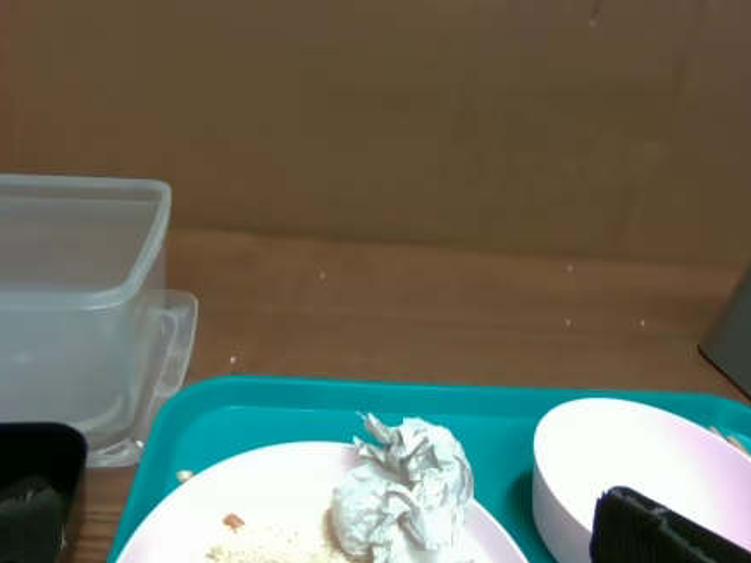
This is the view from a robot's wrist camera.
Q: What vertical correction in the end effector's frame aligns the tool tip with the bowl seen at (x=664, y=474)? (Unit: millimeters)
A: Down: 147 millimeters.
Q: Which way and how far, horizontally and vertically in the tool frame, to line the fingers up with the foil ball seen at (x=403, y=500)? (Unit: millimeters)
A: Right: 34 millimeters / down: 110 millimeters.
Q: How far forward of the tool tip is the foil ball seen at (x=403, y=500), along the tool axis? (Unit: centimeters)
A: Roughly 11.4 centimeters.
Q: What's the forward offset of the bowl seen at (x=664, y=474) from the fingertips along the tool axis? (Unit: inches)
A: Roughly 6.7 inches.
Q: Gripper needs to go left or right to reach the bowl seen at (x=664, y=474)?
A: Right.
